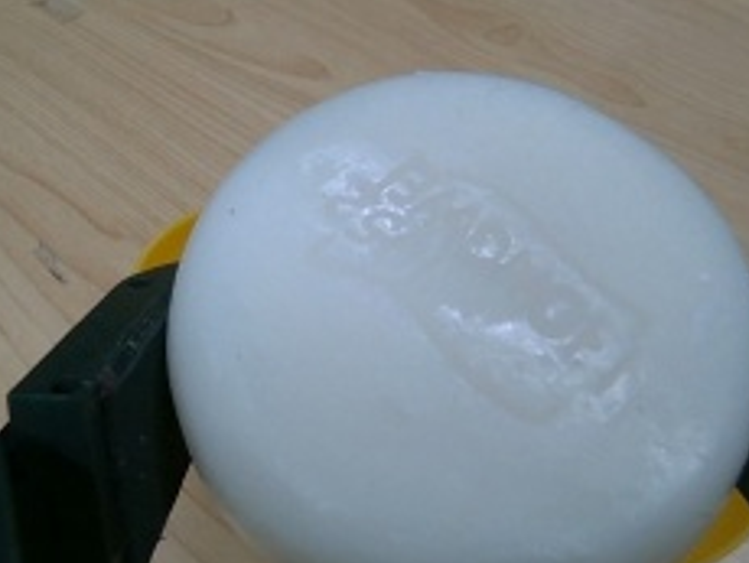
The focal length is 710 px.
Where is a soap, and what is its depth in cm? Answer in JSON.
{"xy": [467, 340], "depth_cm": 7.0}
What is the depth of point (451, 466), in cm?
6.6
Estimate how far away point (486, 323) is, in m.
0.071
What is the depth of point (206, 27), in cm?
27.2
